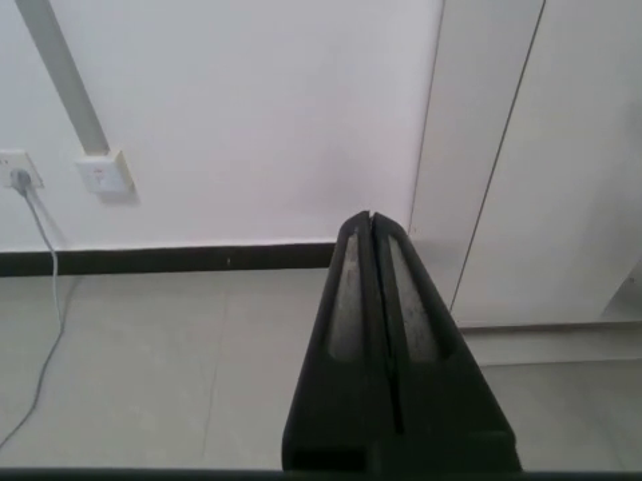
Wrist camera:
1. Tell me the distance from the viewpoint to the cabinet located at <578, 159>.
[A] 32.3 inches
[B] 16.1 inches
B
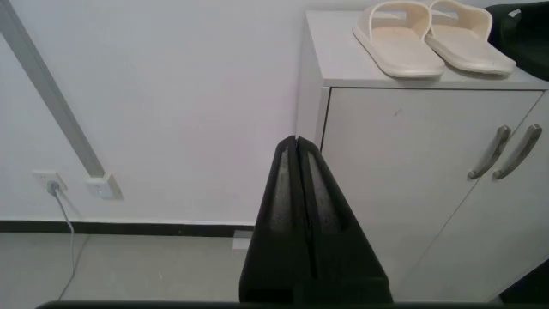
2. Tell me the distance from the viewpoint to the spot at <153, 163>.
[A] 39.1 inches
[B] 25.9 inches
B
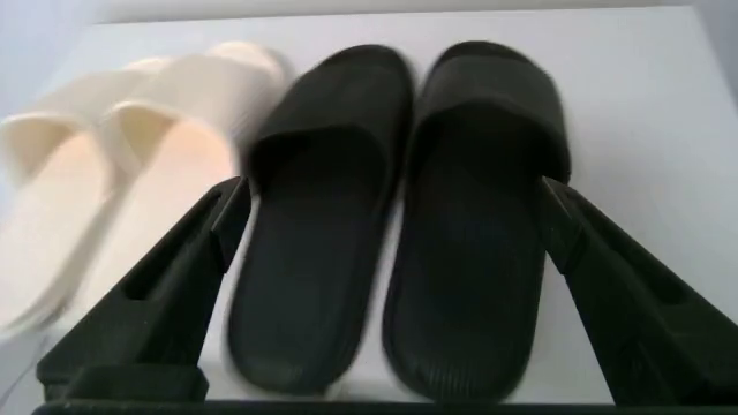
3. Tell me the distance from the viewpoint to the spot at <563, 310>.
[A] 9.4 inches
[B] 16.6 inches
A
